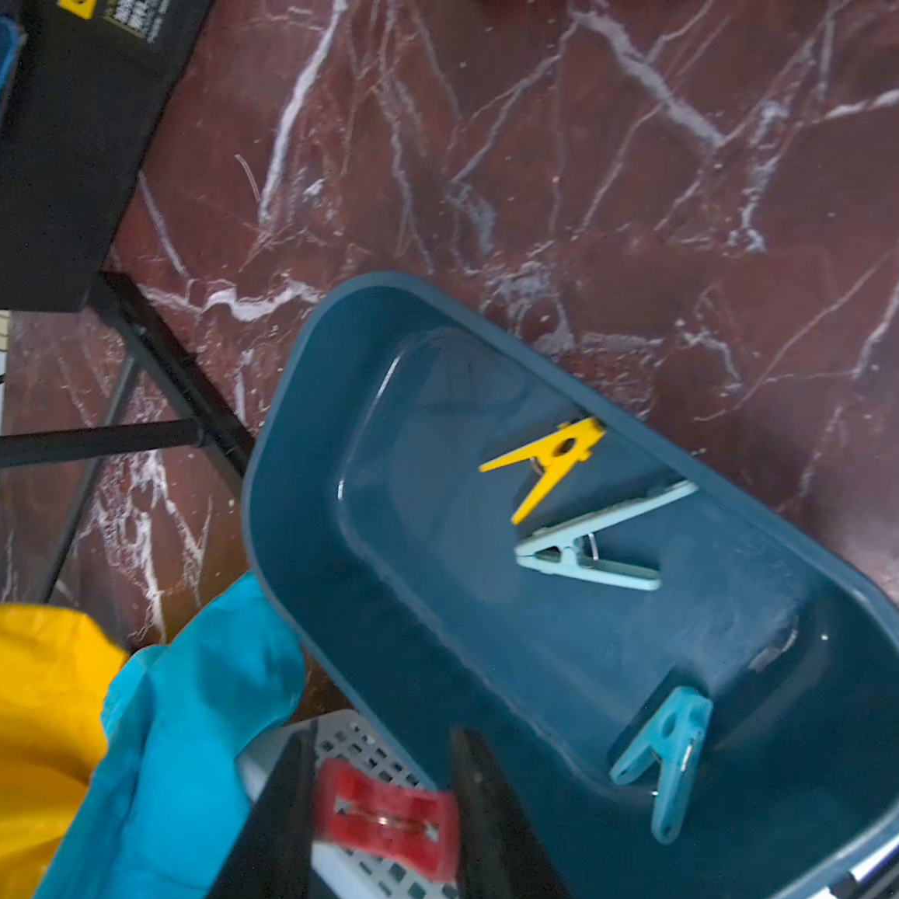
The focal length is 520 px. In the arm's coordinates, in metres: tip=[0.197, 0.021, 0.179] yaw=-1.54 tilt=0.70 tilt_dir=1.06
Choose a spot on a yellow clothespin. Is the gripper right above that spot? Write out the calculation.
Yellow clothespin: pixel (546, 465)
Going straight down, the gripper lands at: (607, 543)
Offset right in the picture ≈ -0.025 m
Offset up in the picture ≈ 0.031 m
Picture right, in the arm's axes = (cos(yaw), sin(yaw)) = (cos(-1.54), sin(-1.54)) = (0.031, -1.000)
Picture up, in the arm's axes = (-sin(yaw), cos(yaw)) = (1.000, 0.031)
Move = offset right × picture right + offset up × picture up = -0.025 × (0.031, -1.000) + 0.031 × (1.000, 0.031) = (0.030, 0.026) m
Target = tip + move = (0.197, 0.021) + (0.030, 0.026) = (0.227, 0.047) m
Distance to move = √(0.030² + 0.026²) = 0.040 m
Lined up (within 0.02 m)? 0.040 ≥ 0.02, so no
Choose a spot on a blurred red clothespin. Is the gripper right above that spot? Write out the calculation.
Blurred red clothespin: pixel (389, 820)
Going straight down, the gripper lands at: (607, 543)
Offset right in the picture ≈ -0.005 m
Offset up in the picture ≈ -0.019 m
Picture right, in the arm's axes = (cos(yaw), sin(yaw)) = (cos(-1.54), sin(-1.54)) = (0.031, -1.000)
Picture up, in the arm's axes = (-sin(yaw), cos(yaw)) = (1.000, 0.031)
Move = offset right × picture right + offset up × picture up = -0.005 × (0.031, -1.000) + (-0.019) × (1.000, 0.031) = (-0.019, 0.004) m
Target = tip + move = (0.197, 0.021) + (-0.019, 0.004) = (0.178, 0.025) m
Distance to move = √((-0.019)² + 0.004²) = 0.019 m
Lined up (within 0.02 m)? 0.019 < 0.02, so yes
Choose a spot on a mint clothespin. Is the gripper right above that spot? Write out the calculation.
Mint clothespin: pixel (567, 540)
Going straight down, the gripper lands at: (607, 543)
Offset right in the picture ≈ -0.014 m
Offset up in the picture ≈ 0.001 m
Picture right, in the arm's axes = (cos(yaw), sin(yaw)) = (cos(-1.54), sin(-1.54)) = (0.031, -1.000)
Picture up, in the arm's axes = (-sin(yaw), cos(yaw)) = (1.000, 0.031)
Move = offset right × picture right + offset up × picture up = -0.014 × (0.031, -1.000) + 0.001 × (1.000, 0.031) = (0.001, 0.014) m
Target = tip + move = (0.197, 0.021) + (0.001, 0.014) = (0.198, 0.035) m
Distance to move = √(0.001² + 0.014²) = 0.014 m
Lined up (within 0.02 m)? 0.014 < 0.02, so yes
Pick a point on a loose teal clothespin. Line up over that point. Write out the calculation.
Loose teal clothespin: pixel (667, 757)
Going straight down, the gripper lands at: (607, 543)
Offset right in the picture ≈ 0.030 m
Offset up in the picture ≈ -0.076 m
Picture right, in the arm's axes = (cos(yaw), sin(yaw)) = (cos(-1.54), sin(-1.54)) = (0.031, -1.000)
Picture up, in the arm's axes = (-sin(yaw), cos(yaw)) = (1.000, 0.031)
Move = offset right × picture right + offset up × picture up = 0.030 × (0.031, -1.000) + (-0.076) × (1.000, 0.031) = (-0.075, -0.032) m
Target = tip + move = (0.197, 0.021) + (-0.075, -0.032) = (0.122, -0.011) m
Distance to move = √((-0.075)² + (-0.032)²) = 0.082 m
Lined up already (within 0.02 m)? 0.082 ≥ 0.02, so no
